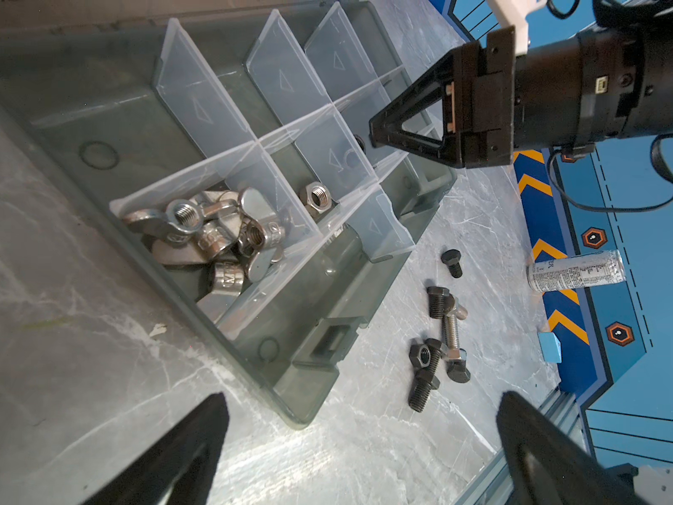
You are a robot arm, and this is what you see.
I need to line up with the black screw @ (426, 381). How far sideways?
6.3 centimetres to the right.

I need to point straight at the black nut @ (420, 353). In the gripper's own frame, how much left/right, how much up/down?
6.2 centimetres to the right, then 14.1 centimetres down.

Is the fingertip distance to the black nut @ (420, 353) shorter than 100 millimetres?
No.

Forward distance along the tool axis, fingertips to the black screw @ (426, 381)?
13.1 centimetres.

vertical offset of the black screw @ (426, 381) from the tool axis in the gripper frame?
14.7 centimetres down.

